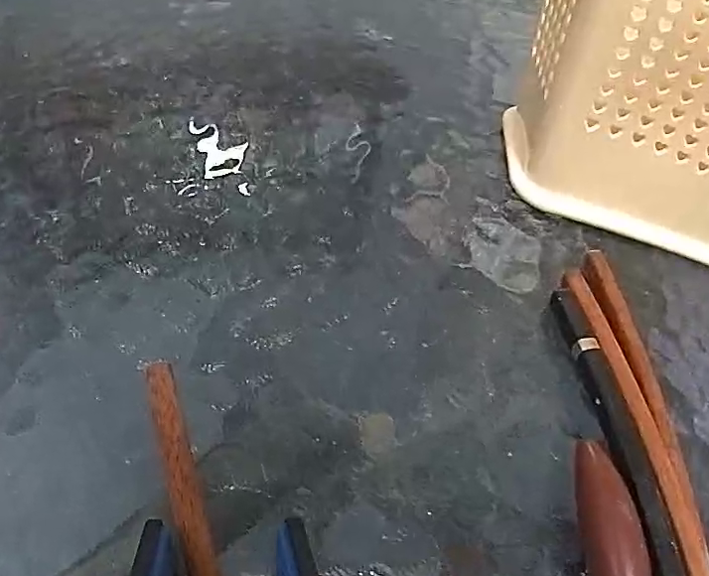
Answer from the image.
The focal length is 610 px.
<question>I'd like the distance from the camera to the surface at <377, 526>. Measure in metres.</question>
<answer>The surface at <377, 526> is at a depth of 0.131 m.</answer>
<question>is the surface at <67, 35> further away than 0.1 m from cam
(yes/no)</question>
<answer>Yes.</answer>
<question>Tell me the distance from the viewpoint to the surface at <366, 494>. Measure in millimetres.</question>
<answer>Relative to the camera, the surface at <366, 494> sits at a depth of 136 mm.</answer>
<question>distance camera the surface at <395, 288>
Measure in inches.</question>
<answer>The camera sees the surface at <395, 288> at a depth of 7.0 in.</answer>
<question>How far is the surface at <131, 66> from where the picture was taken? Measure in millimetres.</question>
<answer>The surface at <131, 66> is at a depth of 240 mm.</answer>
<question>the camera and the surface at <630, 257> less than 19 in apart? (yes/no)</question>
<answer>Yes.</answer>
